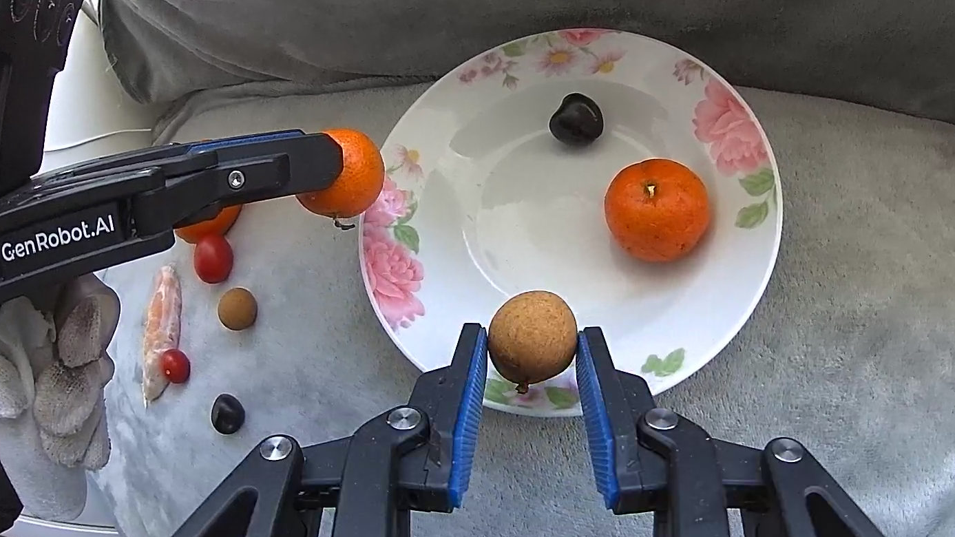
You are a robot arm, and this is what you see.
Input: 10 mm wide hole, the dark cherry at [576, 118] pass or not
True or false?
Output: False.
Input: How wide does the hand have to open to take the brown longan at [533, 344]? Give it in millimeters.
Output: Around 27 mm.
Input: how far away is the mandarin at [657, 210] from the camera in this shot
Give it in millimeters.
Output: Around 145 mm.
Input: Determine the distance from the brown longan at [533, 344] to the dark cherry at [576, 118]. Give it in millimeters.
Output: Around 113 mm.
